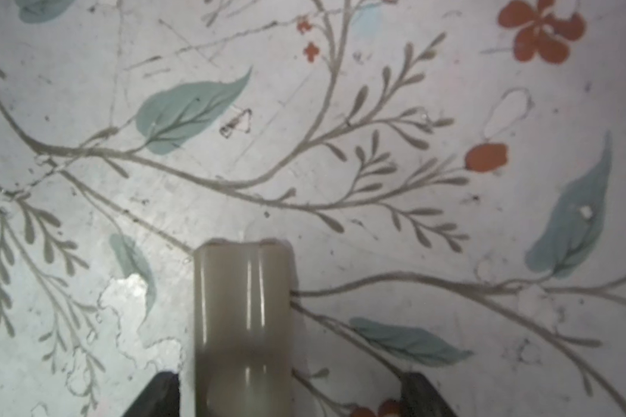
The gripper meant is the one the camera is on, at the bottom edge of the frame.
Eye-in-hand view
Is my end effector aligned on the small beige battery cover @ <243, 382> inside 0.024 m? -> yes
